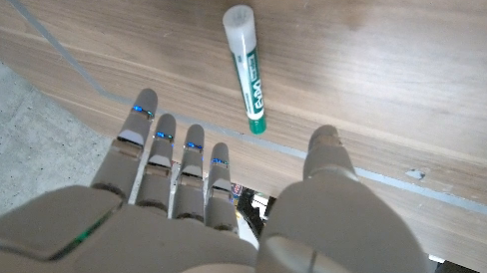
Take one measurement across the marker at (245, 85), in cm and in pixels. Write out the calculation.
Actual size: about 10.7 cm
Edge pixels: (236, 5), (251, 130)
Apparent size = sqrt((251 - 236)^2 + (130 - 5)^2) = 126 px
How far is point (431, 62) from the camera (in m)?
0.122
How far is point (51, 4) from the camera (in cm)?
20.2
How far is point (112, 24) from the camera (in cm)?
19.5
